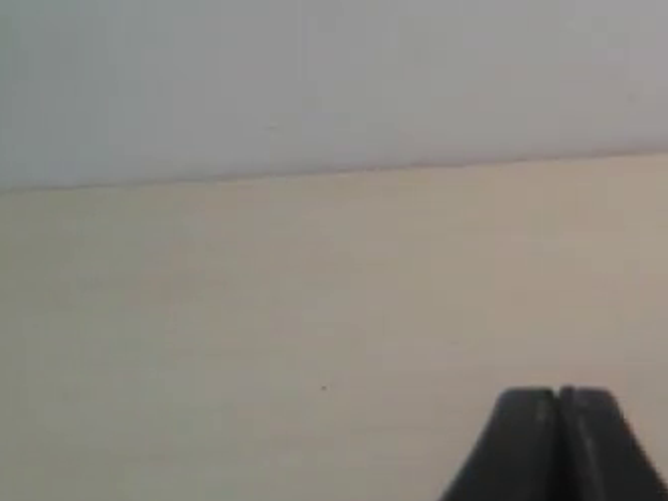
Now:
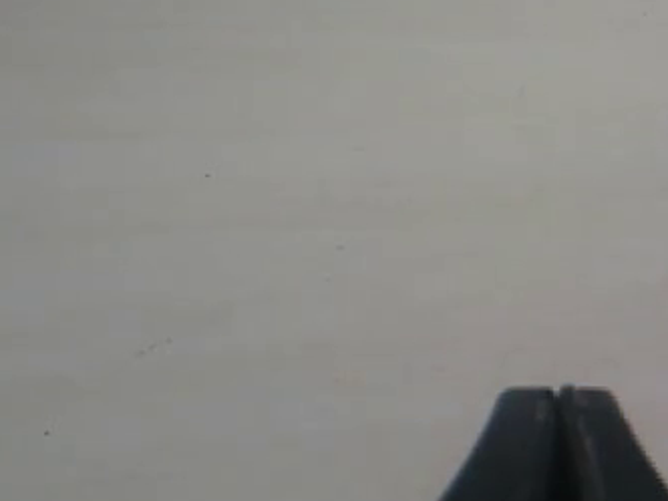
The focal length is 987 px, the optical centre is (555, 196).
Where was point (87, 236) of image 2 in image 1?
[216, 453]
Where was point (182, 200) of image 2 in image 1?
[300, 410]
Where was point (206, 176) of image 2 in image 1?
[322, 385]
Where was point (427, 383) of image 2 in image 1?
out of view
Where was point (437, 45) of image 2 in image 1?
[530, 237]
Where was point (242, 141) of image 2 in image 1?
[354, 348]
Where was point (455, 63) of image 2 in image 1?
[549, 254]
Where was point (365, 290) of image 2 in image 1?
hidden
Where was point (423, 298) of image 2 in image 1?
hidden
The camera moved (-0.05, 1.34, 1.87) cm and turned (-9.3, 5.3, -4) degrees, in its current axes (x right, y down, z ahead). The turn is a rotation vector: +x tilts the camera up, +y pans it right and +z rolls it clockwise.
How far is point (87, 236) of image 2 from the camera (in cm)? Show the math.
Match in image 1: (216, 453)
Lens distortion: small
With the camera's turn undone = (216, 453) rotated by (9.3, -5.3, 4) degrees = (109, 266)
Shift in y = 266 - 236 = 30 px
Pixels from centre = 266 - 196 = 70 px
Depth = (focal length * move down - pixels from centre * move ahead) / shift = (987 * 1.34 - 70 * 1.87) / 30 = (1322.58 - 130.9) / 30 = 1191.68 / 30 = 39.7 cm
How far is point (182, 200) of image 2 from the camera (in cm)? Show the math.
Match in image 1: (300, 410)
Lens distortion: small
With the camera's turn undone = (300, 410) rotated by (9.3, -5.3, 4) degrees = (197, 229)
Shift in y = 229 - 200 = 29 px
Pixels from centre = 229 - 196 = 33 px
Depth = (focal length * move down - pixels from centre * move ahead) / shift = (987 * 1.34 - 33 * 1.87) / 29 = (1322.58 - 61.71) / 29 = 1260.87 / 29 = 43.5 cm
